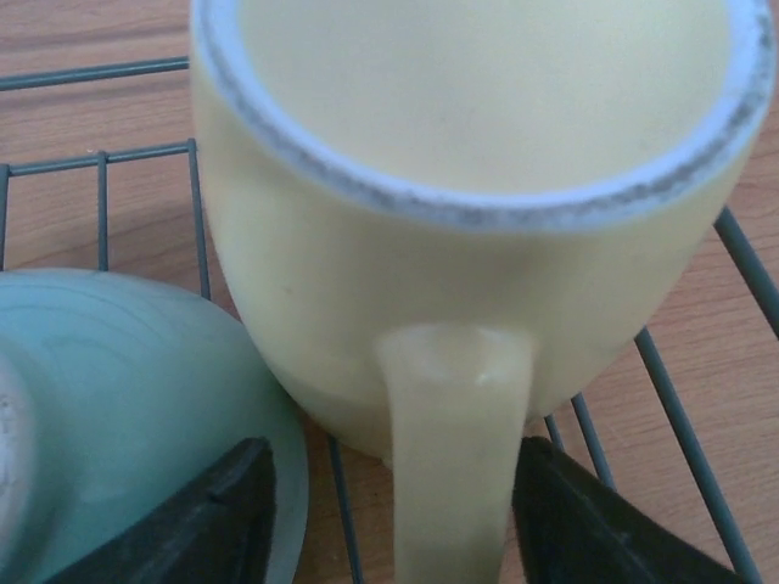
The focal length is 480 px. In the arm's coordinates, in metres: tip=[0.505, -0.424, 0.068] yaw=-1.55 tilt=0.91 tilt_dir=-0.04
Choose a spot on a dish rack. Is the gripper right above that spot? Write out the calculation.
Dish rack: pixel (756, 276)
Where the gripper would land: (380, 490)
Error right in the image ≈ 0.140 m
Error up in the image ≈ 0.073 m
Image right, in the arm's axes = (cos(yaw), sin(yaw)) = (cos(-1.55), sin(-1.55)) = (0.021, -1.000)
Image up, in the arm's axes = (-sin(yaw), cos(yaw)) = (1.000, 0.021)
Move = error right × image right + error up × image up = 0.140 × (0.021, -1.000) + 0.073 × (1.000, 0.021) = (0.076, -0.138) m
Target = tip + move = (0.505, -0.424) + (0.076, -0.138) = (0.581, -0.562) m
Distance to move = √(0.076² + (-0.138)²) = 0.158 m
Lined up (within 0.02 m)? 0.158 ≥ 0.02, so no
